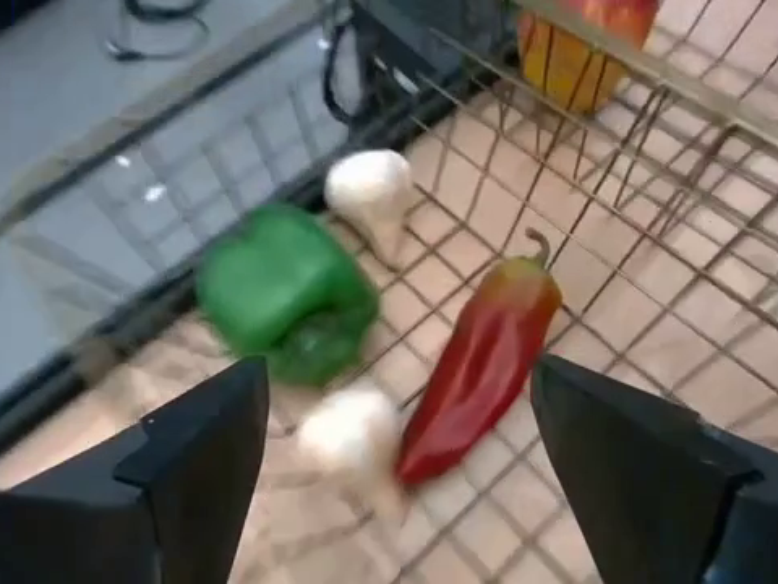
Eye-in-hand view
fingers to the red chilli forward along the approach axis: 0.12 m.
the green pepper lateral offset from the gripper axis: Left 0.04 m.
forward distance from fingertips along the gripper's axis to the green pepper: 0.12 m.
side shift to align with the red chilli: Right 0.05 m.
